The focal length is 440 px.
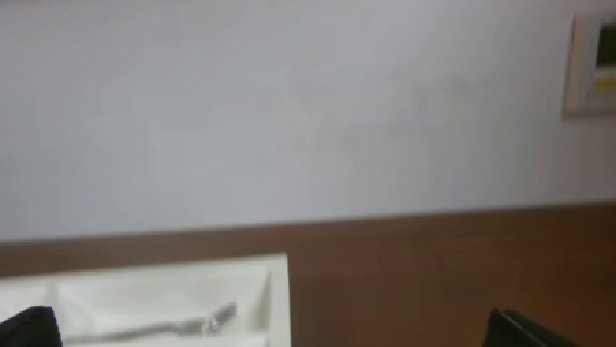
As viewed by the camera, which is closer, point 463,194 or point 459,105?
point 459,105

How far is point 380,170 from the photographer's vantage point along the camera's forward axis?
0.657 metres

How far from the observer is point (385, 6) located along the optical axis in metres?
0.572

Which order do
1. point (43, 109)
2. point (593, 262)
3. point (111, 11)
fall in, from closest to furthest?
point (593, 262) < point (111, 11) < point (43, 109)

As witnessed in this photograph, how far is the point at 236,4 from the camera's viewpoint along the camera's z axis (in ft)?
1.861

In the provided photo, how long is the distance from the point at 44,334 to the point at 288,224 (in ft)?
1.910

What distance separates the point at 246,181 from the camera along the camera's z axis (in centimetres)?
66.1

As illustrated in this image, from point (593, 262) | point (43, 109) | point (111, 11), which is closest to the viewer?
point (593, 262)

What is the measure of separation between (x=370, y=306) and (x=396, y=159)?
242 mm

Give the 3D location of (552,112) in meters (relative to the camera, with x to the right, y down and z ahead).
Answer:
(0.328, -0.082, 0.626)

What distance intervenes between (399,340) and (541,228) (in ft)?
0.947

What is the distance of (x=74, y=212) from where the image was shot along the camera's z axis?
26.55 inches

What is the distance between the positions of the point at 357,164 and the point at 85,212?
43.1cm

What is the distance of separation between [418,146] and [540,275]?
223 mm

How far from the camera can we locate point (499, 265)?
531 millimetres

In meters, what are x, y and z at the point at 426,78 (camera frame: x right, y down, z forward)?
(0.157, -0.127, 0.607)

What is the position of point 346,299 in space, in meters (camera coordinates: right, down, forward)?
(0.041, 0.138, 0.492)

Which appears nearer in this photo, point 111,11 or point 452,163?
point 111,11

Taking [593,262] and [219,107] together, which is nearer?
[593,262]

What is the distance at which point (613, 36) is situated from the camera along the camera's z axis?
1.928ft

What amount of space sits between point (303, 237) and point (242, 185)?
0.122m

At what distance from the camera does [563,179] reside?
0.663 meters

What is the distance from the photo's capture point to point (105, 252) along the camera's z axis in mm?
624
